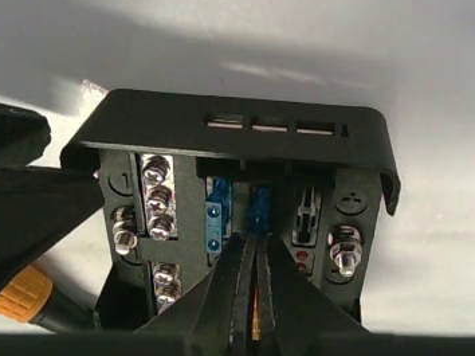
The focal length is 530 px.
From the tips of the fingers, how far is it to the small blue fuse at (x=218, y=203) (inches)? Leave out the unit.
0.5
